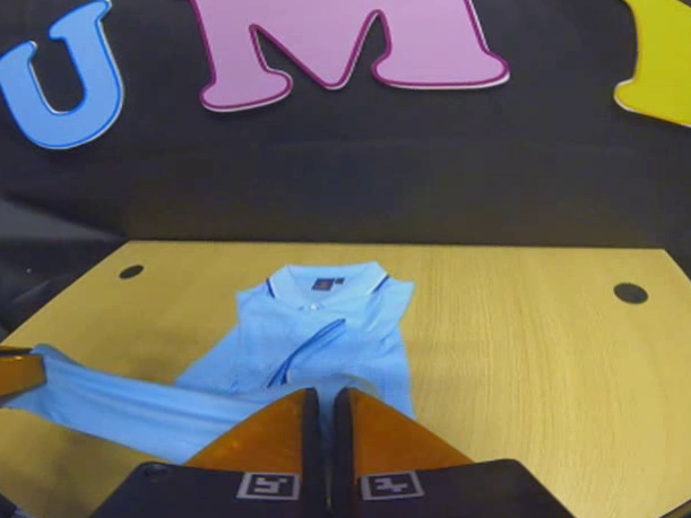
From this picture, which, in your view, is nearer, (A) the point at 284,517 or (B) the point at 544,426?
(A) the point at 284,517

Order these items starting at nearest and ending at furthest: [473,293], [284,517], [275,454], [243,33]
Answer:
[284,517], [275,454], [243,33], [473,293]

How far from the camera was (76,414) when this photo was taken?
0.422 feet

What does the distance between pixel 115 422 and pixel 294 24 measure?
1.474 ft

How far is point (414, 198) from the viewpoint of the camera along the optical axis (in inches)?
20.30

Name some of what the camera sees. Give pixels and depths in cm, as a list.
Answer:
- shirt (321,320): 46.7 cm

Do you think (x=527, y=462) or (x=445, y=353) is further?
(x=445, y=353)

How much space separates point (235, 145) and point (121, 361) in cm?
41.3

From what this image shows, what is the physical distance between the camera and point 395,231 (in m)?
0.584

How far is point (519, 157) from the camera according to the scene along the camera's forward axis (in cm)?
40.7

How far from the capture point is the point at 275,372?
0.380 m

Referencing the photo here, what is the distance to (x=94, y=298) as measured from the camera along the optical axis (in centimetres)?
56.3

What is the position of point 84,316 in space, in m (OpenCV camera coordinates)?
(-0.512, 0.125, 0.513)

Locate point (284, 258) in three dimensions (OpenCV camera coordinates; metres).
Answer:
(-0.113, -0.001, 0.636)

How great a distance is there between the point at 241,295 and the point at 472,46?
528 mm

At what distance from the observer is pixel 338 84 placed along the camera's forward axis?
36.2 cm

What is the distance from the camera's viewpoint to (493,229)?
53.4cm

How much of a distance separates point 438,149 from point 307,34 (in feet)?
0.798
